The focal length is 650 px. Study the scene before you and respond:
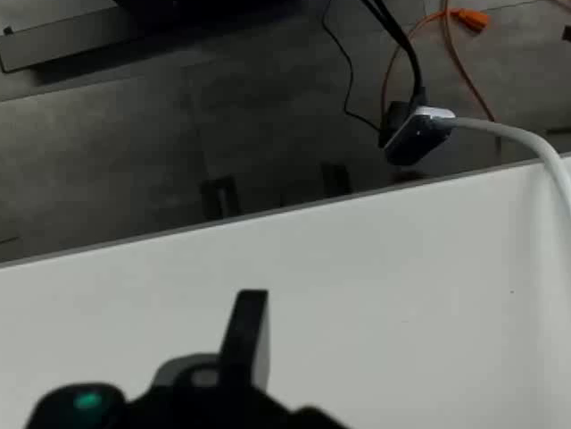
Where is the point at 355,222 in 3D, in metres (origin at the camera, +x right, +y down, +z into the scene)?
(0.046, 0.006, 0.422)

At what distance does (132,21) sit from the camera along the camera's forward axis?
125.1cm

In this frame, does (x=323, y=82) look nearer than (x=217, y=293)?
No

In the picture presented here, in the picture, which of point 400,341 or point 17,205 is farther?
point 17,205

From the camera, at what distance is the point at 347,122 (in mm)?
1287

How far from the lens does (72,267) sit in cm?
41.9

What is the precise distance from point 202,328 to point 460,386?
175 millimetres

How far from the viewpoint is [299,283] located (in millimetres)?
423

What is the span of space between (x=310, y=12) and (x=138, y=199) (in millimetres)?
496

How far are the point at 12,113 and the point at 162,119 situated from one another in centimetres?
29.0

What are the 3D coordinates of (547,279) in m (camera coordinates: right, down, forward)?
(0.173, 0.043, 0.423)

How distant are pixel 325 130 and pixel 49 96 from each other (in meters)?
0.54

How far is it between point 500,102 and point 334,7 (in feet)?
1.26

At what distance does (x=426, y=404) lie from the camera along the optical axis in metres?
0.43

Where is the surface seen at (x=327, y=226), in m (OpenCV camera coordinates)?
(0.028, 0.008, 0.422)

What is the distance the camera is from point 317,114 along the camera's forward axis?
1.29 meters

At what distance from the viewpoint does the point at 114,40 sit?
1251mm

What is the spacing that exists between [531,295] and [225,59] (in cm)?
97.3

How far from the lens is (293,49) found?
4.203ft

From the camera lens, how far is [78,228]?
1322 mm
